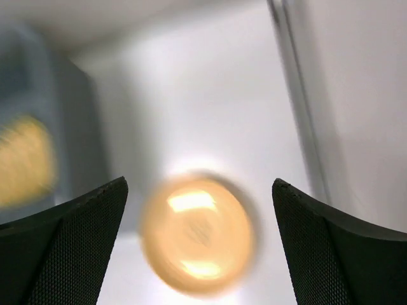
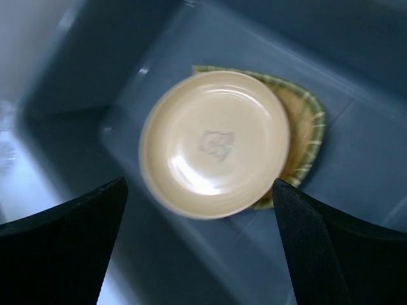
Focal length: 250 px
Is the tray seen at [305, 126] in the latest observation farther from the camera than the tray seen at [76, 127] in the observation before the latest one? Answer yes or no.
no
